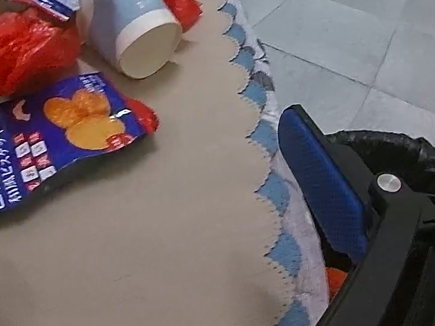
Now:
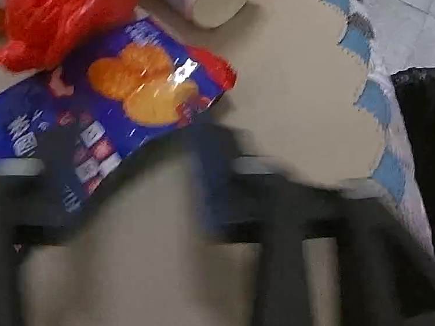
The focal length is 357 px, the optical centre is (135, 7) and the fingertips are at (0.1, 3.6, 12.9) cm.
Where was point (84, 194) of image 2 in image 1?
[25, 190]
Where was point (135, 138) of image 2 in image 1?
[71, 156]
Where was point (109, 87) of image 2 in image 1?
[57, 118]
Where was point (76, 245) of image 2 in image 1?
[19, 230]
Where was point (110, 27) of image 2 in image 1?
[57, 70]
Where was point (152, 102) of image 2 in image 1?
[89, 132]
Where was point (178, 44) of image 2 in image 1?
[118, 95]
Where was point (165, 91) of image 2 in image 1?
[100, 125]
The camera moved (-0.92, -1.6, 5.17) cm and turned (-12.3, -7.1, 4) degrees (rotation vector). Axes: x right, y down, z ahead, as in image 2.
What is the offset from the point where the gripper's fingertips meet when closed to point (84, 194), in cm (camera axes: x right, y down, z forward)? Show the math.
Same point in image 1: (25, 190)
Lens distortion: large, but it mostly cancels out here
Corrected for the turn = (25, 190) rotated by (12.3, 7.1, -4) degrees = (88, 103)
Shift in y = 103 − 194 = -91 px
Pixels from centre = 103 − 7 = 96 px
Depth = (focal length × move down − pixels from centre × move ahead) ÷ shift = (357 × (-1.6) − 96 × 5.17) ÷ (-91) = (-571.2 − 496.32) ÷ (-91) = -1067.52 ÷ (-91) = 11.7 cm
Right of the camera ≈ -1.9 cm
Down from the camera ≈ 6.8 cm
Offset = (right, down, depth) − fingertips = (-1.9, 6.8, 11.7) − (0.1, 3.6, 12.9) = (-2.0, 3.2, -1.2) cm
Between the fingers? no
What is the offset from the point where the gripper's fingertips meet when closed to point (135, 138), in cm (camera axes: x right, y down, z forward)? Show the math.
Same point in image 1: (71, 156)
Lens distortion: too large to triangulate
Depth ≈ 13.6 cm
Right of the camera ≈ 0.0 cm
Down from the camera ≈ 5.2 cm
Offset = (right, down, depth) − fingertips = (0.0, 5.2, 13.6) − (0.1, 3.6, 12.9) = (-0.1, 1.6, 0.7) cm
Between the fingers? maybe
